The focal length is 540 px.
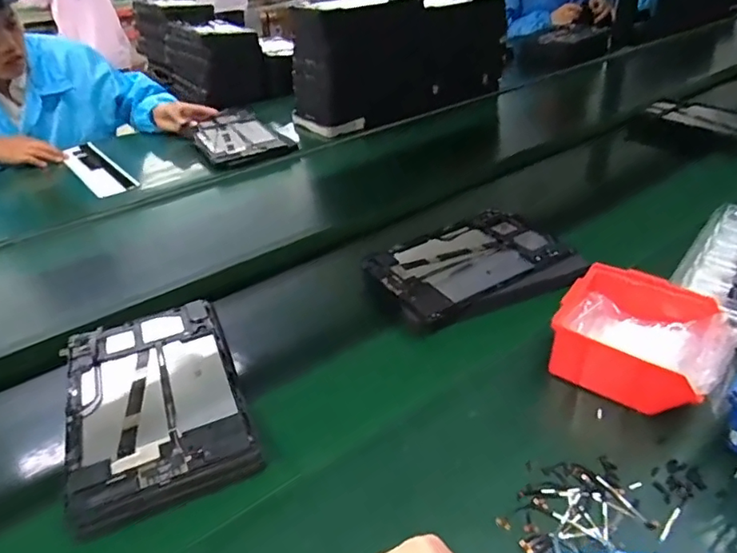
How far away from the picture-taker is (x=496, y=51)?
113.7 centimetres

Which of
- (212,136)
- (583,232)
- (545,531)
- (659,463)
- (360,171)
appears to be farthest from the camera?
(583,232)

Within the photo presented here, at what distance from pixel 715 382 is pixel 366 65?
0.851 metres

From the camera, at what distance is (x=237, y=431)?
46.8 cm

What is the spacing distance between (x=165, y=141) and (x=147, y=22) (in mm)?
480

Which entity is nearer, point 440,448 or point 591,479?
point 591,479

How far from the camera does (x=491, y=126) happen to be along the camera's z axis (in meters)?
1.229

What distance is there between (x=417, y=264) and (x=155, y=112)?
76.3 cm

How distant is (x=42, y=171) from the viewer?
41.31 inches

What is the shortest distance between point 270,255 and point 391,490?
1.040m

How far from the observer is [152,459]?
44.8 centimetres

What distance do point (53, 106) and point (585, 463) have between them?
47.05 inches

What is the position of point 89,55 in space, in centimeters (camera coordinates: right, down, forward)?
(-59.3, -47.1, 114.7)

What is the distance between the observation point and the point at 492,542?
1.302ft

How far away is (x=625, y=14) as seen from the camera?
1346mm

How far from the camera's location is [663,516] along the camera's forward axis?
0.409 m

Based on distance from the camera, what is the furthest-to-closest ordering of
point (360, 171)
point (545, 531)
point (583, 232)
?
point (583, 232) → point (360, 171) → point (545, 531)

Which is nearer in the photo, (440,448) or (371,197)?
(440,448)

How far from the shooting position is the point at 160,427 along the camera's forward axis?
1.561ft

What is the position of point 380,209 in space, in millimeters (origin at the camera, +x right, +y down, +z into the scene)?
(28, -162, 1309)

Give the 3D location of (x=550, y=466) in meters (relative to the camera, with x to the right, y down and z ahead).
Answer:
(0.152, 0.158, 0.449)

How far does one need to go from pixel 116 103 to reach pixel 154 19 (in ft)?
1.133

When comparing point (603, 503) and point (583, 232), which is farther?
point (583, 232)
